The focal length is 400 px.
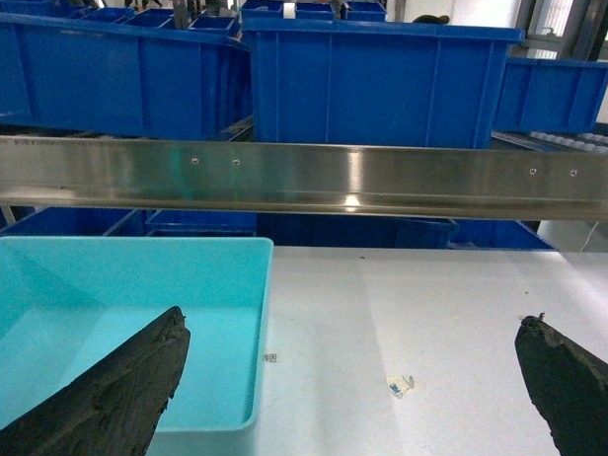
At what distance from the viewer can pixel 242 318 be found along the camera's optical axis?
48.8cm

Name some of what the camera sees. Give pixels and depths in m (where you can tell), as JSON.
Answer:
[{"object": "small sticker scrap", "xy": [399, 385], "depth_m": 0.404}, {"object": "bin", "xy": [257, 333]}]

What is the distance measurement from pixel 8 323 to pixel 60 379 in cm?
12.0

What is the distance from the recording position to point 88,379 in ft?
0.239

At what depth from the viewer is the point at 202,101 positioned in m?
0.658

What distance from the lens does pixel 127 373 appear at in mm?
75

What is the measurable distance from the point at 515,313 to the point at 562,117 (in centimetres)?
69.5

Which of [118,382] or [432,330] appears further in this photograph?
[432,330]

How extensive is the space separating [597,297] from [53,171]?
2.573 ft

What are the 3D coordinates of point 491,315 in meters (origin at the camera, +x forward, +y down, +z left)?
(0.505, 0.114, -0.244)

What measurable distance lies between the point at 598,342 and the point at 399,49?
0.437 metres

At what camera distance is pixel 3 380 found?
40.8 centimetres

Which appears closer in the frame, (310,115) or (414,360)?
(414,360)

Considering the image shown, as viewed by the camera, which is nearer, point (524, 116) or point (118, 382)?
point (118, 382)

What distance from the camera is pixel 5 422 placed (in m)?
0.368

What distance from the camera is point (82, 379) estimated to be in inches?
2.88

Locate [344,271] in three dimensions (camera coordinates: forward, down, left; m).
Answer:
(0.581, 0.065, -0.061)

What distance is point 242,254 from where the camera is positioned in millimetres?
466
